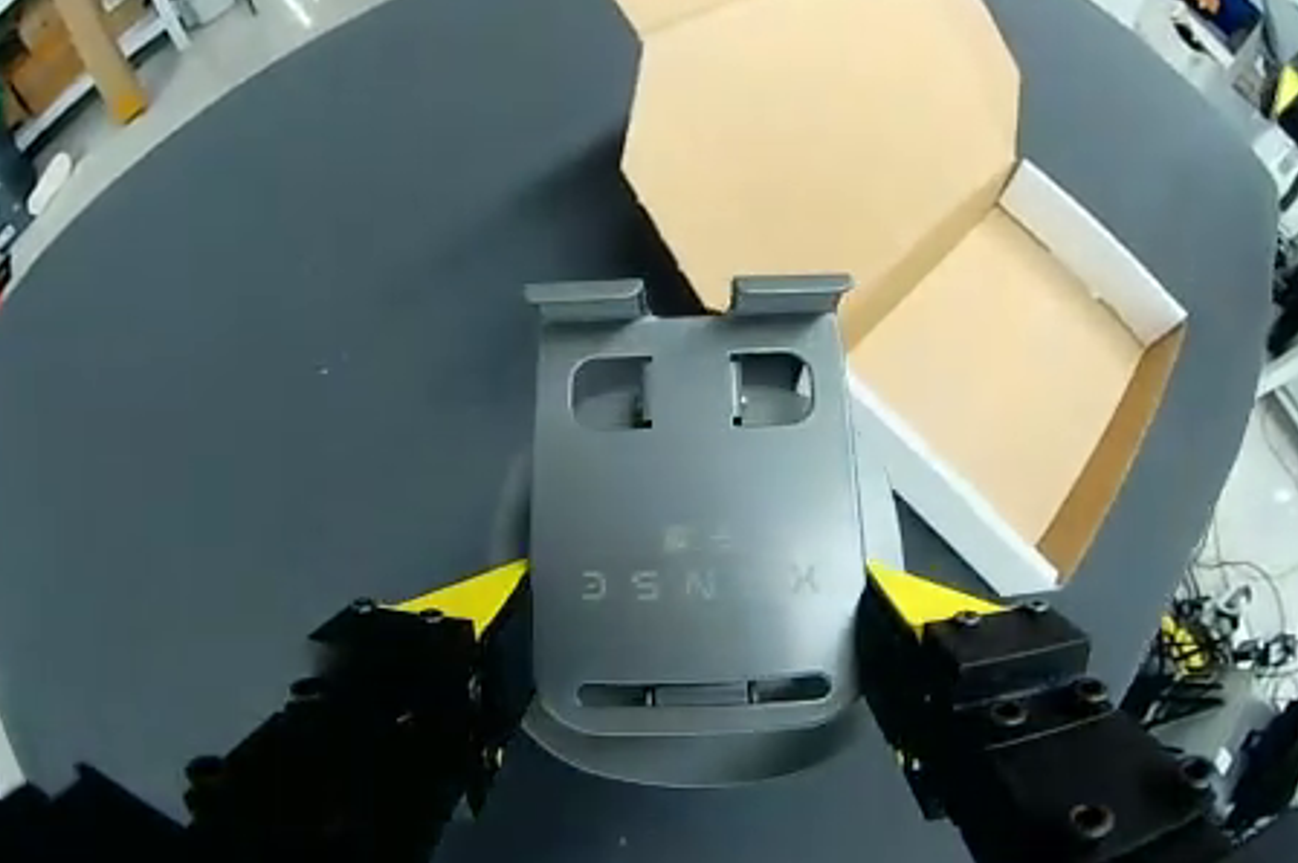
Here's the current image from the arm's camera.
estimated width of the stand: 5.6 cm
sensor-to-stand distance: 9.4 cm
